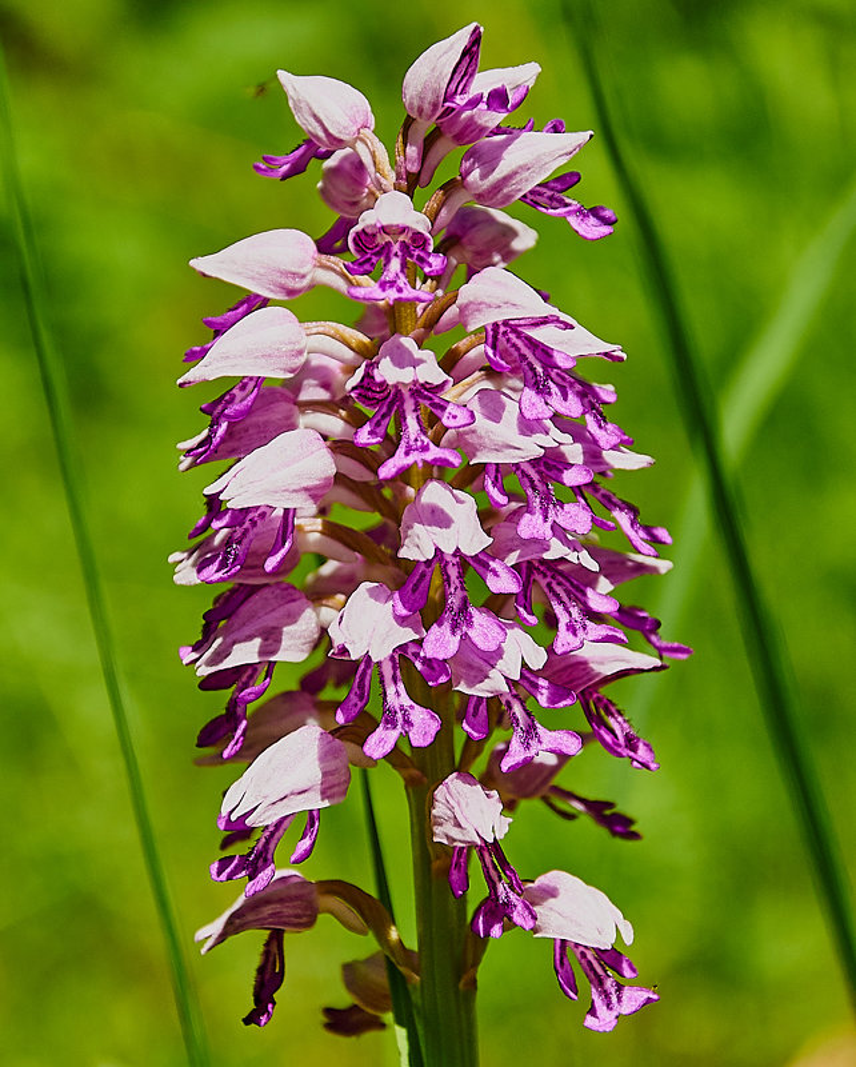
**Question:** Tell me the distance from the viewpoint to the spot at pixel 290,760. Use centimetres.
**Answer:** approximately 18 cm

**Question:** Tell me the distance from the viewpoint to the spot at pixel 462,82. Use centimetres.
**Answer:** approximately 19 cm

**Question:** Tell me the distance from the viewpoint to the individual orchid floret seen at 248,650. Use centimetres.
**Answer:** approximately 19 cm

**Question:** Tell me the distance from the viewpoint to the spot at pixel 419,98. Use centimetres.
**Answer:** approximately 19 cm

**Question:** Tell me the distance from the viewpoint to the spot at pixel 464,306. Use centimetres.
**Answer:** approximately 18 cm

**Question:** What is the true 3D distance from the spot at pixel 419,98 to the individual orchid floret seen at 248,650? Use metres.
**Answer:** approximately 0.06 m

